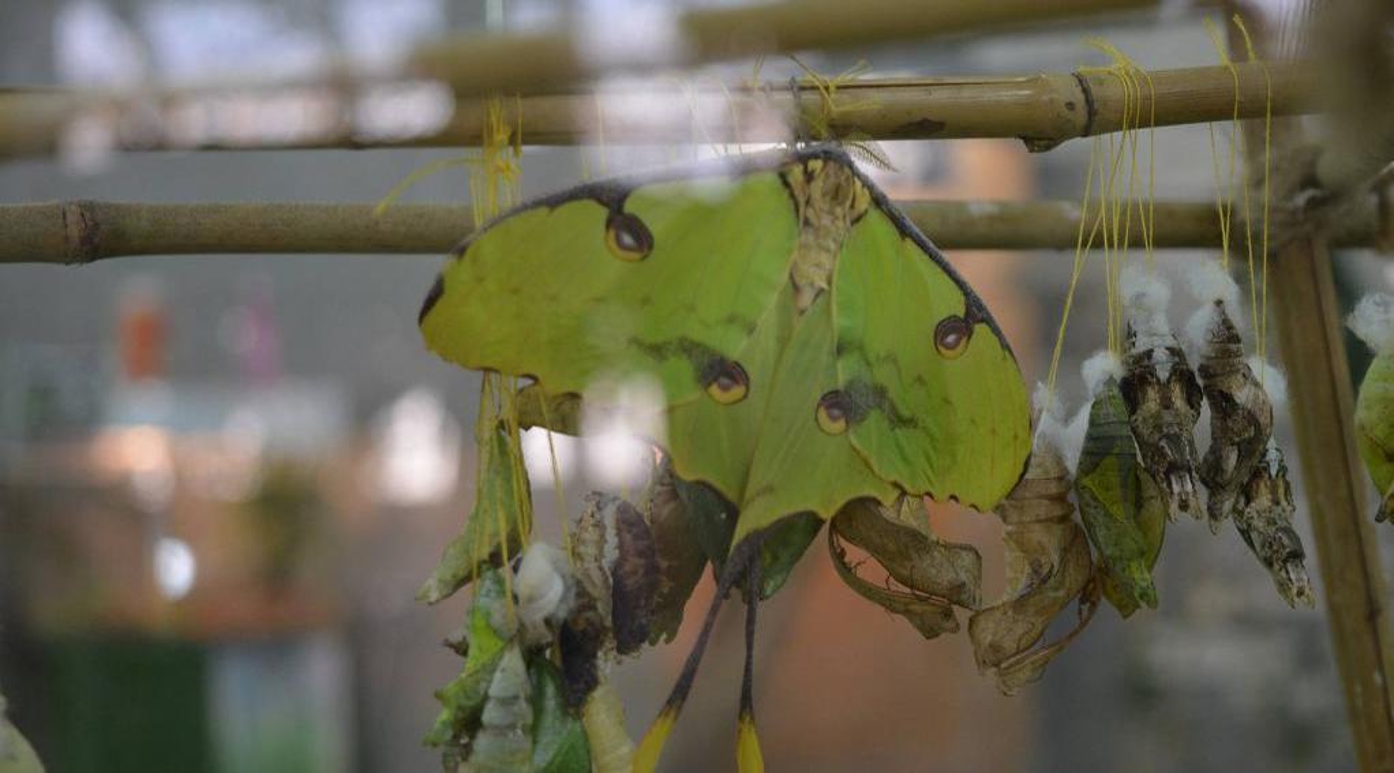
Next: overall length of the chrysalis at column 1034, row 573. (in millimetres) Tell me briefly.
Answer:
It measures roughly 46 millimetres.
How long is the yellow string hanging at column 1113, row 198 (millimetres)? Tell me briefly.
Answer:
Somewhere around 68 millimetres.
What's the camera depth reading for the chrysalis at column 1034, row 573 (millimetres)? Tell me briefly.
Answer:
About 385 millimetres from the camera.
